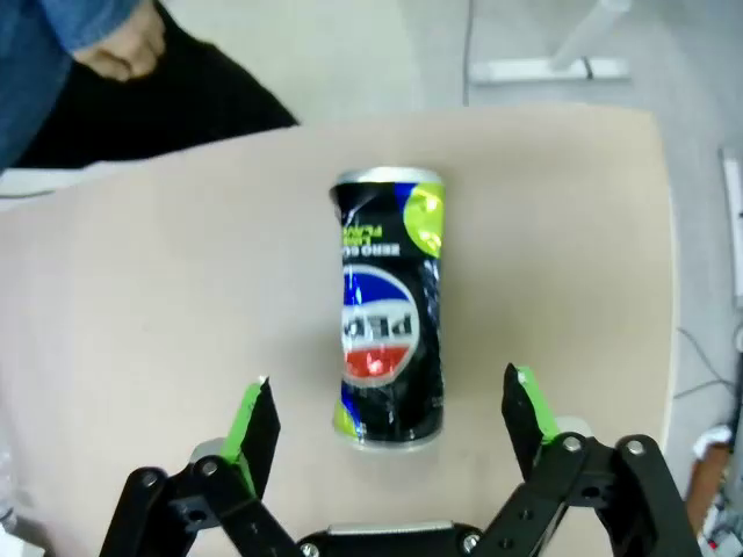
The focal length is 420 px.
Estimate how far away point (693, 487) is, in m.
1.04
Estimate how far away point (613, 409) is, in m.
0.21
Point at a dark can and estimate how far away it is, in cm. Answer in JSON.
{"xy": [390, 308], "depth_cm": 15.7}
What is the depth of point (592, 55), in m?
0.98
